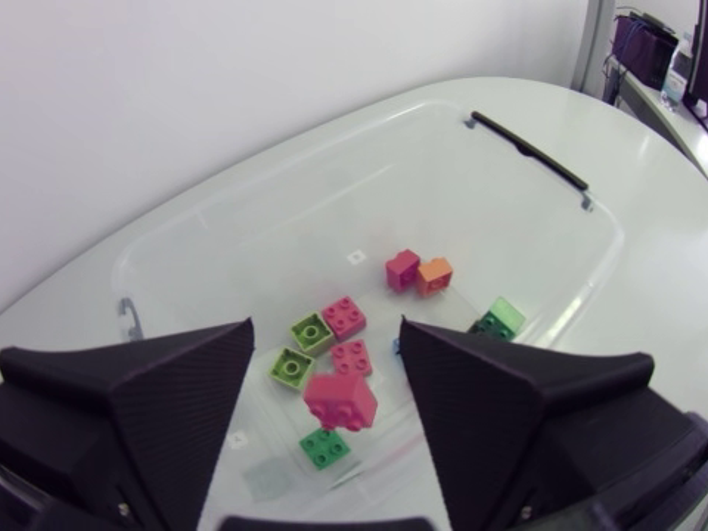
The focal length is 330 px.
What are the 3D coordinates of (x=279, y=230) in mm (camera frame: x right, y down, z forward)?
(-53, -25, 235)

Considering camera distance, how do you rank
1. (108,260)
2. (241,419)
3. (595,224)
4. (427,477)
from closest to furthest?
1. (595,224)
2. (427,477)
3. (241,419)
4. (108,260)

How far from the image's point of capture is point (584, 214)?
187 mm

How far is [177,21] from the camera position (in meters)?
0.295

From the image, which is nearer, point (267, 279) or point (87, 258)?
point (267, 279)

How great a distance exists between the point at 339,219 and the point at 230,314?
0.117m

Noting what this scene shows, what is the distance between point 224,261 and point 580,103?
81.1 cm

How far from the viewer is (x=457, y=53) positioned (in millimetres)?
620

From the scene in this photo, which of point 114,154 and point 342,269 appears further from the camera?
point 114,154

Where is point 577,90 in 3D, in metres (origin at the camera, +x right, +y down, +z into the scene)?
(0.596, -0.433, 0.639)

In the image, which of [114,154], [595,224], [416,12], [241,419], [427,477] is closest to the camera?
[595,224]

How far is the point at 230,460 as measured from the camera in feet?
0.843

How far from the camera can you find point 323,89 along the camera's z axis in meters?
0.508

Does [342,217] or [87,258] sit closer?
[342,217]

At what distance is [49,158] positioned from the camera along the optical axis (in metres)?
0.295

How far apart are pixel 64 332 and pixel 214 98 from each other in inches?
16.07

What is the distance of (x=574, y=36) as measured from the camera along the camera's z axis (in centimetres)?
85.3

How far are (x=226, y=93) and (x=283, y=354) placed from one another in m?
0.372

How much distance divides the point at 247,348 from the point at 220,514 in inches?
10.06

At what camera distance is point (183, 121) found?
40.4 cm

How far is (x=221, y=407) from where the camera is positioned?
79 millimetres

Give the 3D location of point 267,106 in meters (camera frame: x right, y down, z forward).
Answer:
(-0.133, -0.249, 0.472)

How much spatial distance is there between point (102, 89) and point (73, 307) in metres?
0.311
